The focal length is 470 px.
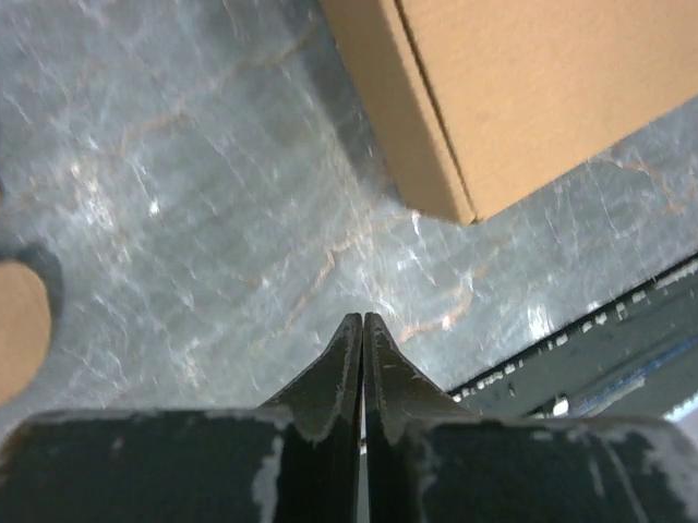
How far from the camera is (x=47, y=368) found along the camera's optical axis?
20.5 centimetres

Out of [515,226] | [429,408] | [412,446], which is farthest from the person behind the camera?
[515,226]

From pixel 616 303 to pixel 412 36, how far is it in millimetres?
243

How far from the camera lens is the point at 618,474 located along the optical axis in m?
0.029

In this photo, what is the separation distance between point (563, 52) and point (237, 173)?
0.458 feet

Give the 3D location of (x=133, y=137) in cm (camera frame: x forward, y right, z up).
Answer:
(19.2, -8.6, 5.0)

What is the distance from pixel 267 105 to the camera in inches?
8.06

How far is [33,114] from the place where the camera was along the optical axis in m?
0.180

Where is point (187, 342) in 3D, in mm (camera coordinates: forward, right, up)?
(221, -75, -38)

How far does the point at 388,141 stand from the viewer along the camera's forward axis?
0.211m

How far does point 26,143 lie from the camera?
0.181m

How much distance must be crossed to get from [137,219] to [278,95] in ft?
0.261

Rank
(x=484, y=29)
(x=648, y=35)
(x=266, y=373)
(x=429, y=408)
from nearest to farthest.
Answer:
(x=429, y=408), (x=484, y=29), (x=648, y=35), (x=266, y=373)

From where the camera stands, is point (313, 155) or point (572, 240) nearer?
point (313, 155)

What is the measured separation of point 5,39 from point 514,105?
184 mm

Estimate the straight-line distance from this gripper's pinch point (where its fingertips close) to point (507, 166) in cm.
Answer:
8.4

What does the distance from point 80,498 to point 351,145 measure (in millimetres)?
204

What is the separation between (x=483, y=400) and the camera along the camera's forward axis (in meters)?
0.288

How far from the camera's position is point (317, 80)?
20.8 cm

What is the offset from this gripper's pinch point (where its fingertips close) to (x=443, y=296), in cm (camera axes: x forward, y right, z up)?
(11.1, 4.8, -0.1)

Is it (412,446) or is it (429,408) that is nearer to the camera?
(412,446)

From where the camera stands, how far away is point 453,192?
0.176m

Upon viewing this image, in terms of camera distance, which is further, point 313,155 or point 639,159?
point 639,159

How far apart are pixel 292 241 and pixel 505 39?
0.123 meters

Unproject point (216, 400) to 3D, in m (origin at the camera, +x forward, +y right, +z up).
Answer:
(0.233, -0.065, -0.068)

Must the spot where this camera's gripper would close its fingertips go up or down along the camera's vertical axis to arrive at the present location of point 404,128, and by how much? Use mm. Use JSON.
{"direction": "up", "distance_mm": 72}

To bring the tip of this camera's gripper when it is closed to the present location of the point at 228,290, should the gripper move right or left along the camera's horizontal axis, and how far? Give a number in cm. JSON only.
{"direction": "left", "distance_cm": 6.0}
